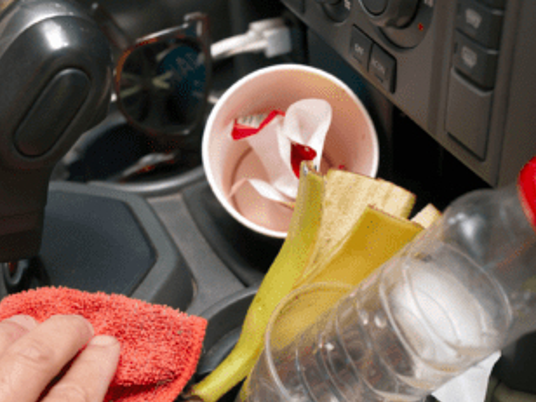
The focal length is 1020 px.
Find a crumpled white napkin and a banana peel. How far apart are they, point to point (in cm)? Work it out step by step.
Crumpled white napkin: pixel (281, 148), depth ≈ 49.7 cm
Banana peel: pixel (321, 254), depth ≈ 42.3 cm
Difference in the image plane ≈ 5.5 cm
Depth difference = 49.7 - 42.3 = 7.4 cm
Total distance = √(difference in the image plane² + depth difference²) = √(5.5² + 7.4²) = 9.2 cm
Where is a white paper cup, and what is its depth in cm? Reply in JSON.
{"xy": [281, 96], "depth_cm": 52.8}
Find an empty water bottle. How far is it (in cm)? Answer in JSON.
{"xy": [437, 303], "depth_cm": 36.8}
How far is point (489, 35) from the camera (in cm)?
36.5
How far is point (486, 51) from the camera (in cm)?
36.8
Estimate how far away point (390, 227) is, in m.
0.386
